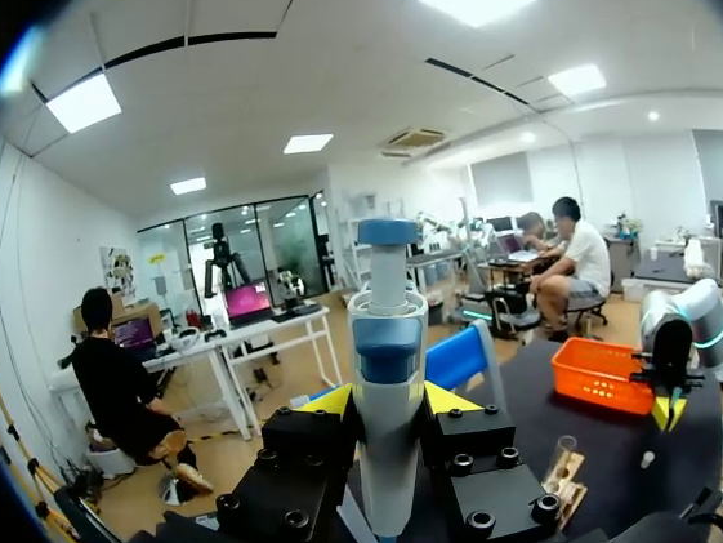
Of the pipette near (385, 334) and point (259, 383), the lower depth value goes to the pipette near (385, 334).
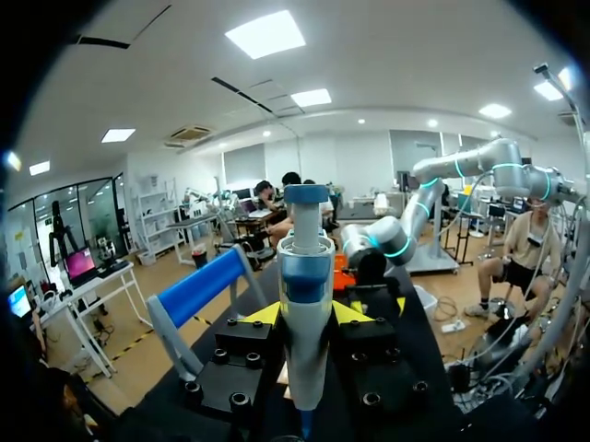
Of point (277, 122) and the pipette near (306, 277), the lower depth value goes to the pipette near (306, 277).
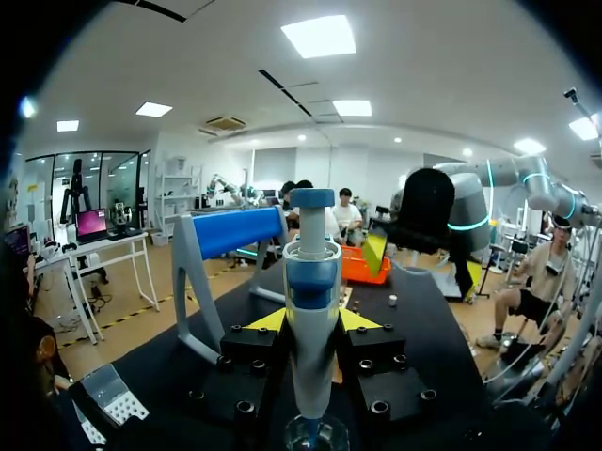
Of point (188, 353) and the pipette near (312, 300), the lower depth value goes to the pipette near (312, 300).
